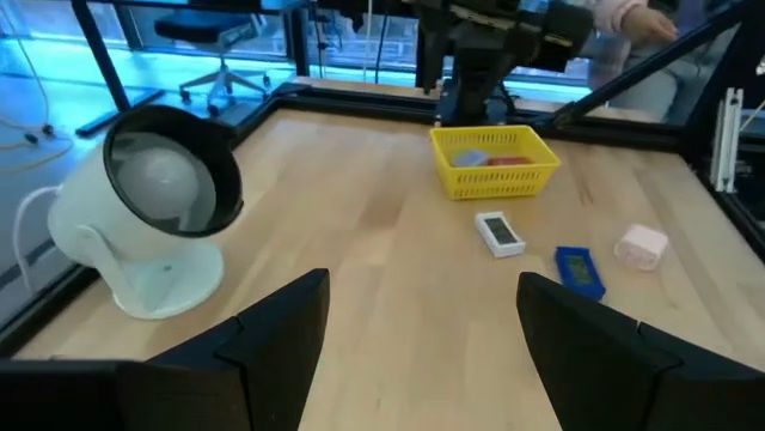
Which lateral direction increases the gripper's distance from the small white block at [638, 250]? left
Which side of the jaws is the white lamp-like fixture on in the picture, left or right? left
